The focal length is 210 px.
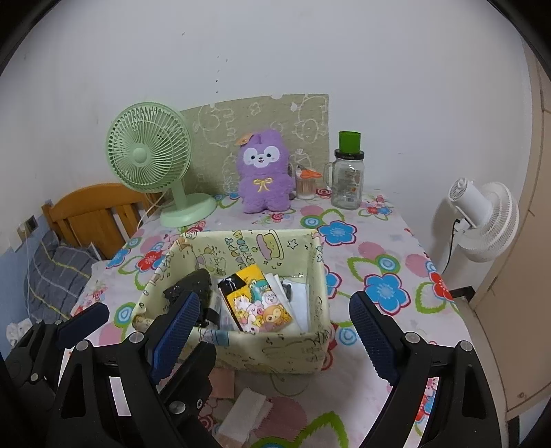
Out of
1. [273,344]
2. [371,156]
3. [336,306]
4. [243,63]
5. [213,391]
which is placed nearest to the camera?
[273,344]

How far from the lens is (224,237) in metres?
0.282

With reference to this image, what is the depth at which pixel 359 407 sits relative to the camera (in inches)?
6.30

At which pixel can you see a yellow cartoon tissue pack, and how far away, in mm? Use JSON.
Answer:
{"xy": [258, 299], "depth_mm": 205}

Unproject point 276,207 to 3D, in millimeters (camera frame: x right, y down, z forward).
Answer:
(6, -68, 510)

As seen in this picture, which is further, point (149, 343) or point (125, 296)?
point (125, 296)

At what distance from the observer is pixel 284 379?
7.96 inches

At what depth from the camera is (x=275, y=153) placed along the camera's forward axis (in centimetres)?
49.7

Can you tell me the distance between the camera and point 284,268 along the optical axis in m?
0.298

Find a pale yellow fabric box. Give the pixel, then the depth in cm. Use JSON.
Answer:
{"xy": [275, 351], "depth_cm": 16.1}

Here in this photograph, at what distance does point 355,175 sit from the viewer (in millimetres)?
448

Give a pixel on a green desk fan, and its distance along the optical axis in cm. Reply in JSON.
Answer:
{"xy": [151, 151], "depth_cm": 35.7}

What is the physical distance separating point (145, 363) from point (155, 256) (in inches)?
16.31

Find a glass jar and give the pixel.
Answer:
(348,182)

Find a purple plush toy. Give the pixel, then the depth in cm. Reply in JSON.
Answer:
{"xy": [263, 174], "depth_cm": 48.8}

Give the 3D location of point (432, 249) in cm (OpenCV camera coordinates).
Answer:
(68.0, 5.8, 72.5)

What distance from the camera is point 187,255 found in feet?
0.947

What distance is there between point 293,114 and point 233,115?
0.166m

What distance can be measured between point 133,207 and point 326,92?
758 mm

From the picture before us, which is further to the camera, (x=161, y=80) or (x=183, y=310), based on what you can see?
(x=161, y=80)

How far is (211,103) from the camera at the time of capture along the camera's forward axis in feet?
1.615

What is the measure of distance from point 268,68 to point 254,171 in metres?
0.295

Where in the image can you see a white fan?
(486, 214)
